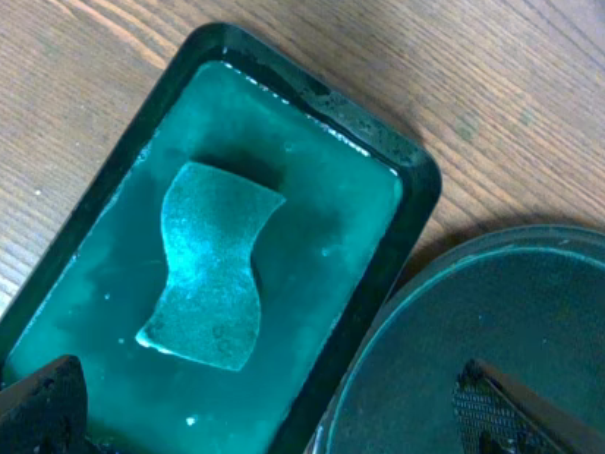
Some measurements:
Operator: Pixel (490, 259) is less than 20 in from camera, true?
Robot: yes
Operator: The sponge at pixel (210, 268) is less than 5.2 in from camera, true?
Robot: no
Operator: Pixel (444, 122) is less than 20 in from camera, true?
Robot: yes
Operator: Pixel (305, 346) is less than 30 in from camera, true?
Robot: yes
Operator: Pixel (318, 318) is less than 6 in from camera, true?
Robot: no
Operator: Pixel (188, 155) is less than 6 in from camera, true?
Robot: no
